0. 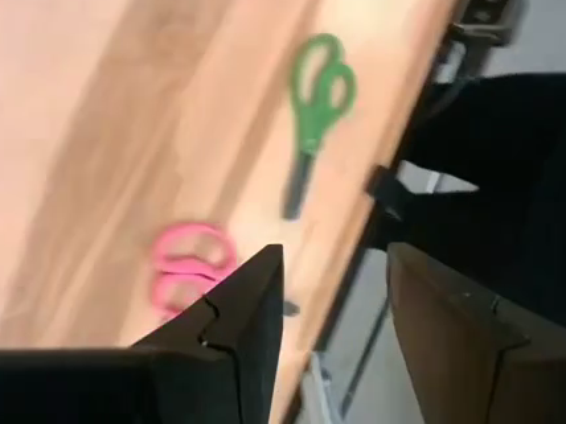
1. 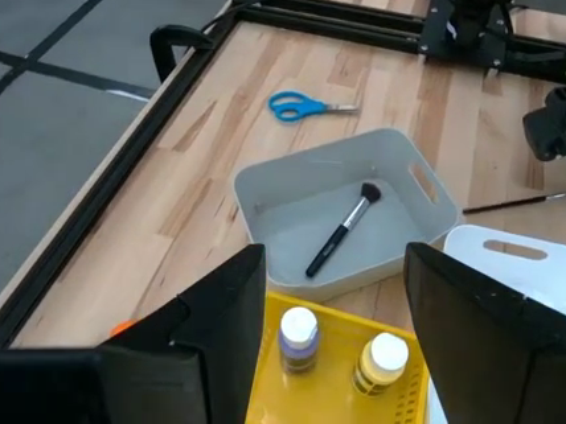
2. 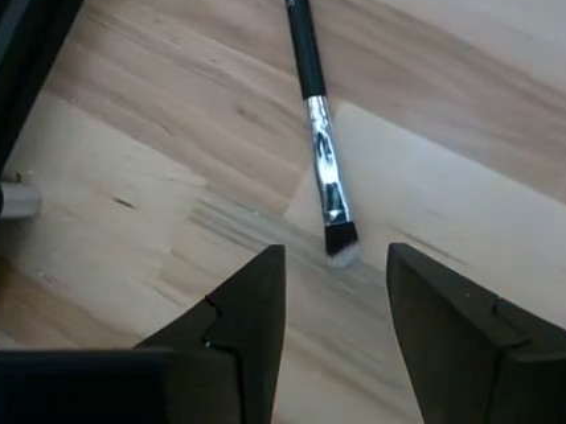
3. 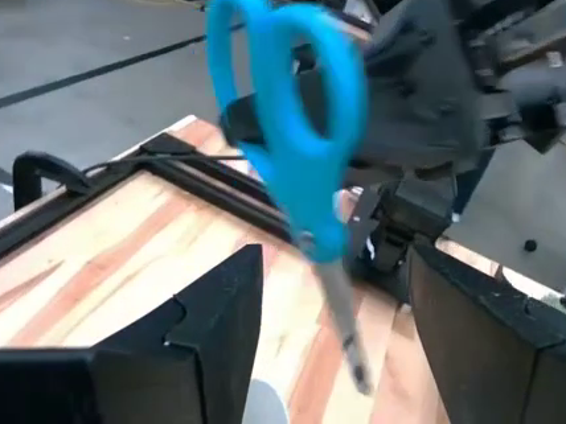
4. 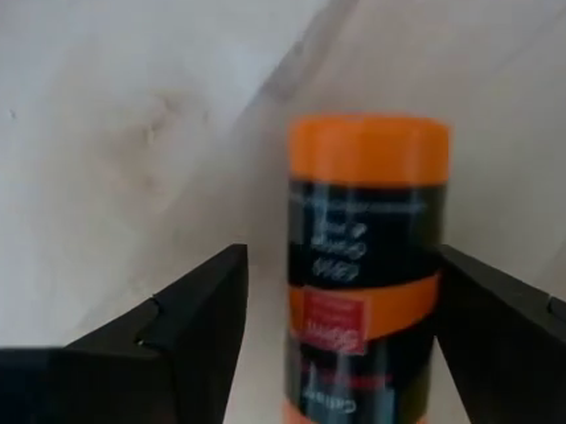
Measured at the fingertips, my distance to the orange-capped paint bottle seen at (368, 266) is 3.4 centimeters.
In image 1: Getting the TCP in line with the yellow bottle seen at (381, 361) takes 4.5 centimeters right and 16.3 centimeters down.
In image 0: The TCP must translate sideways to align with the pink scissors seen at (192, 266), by 7.6 centimeters left.
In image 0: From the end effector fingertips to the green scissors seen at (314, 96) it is 19.4 centimeters.
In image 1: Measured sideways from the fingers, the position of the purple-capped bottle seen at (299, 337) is 1.3 centimeters left.
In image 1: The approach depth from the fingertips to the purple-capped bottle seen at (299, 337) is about 16.3 centimeters.
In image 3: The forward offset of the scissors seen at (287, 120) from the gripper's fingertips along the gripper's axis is 1.3 centimeters.
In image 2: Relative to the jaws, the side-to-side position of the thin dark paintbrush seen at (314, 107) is 0.7 centimeters left.
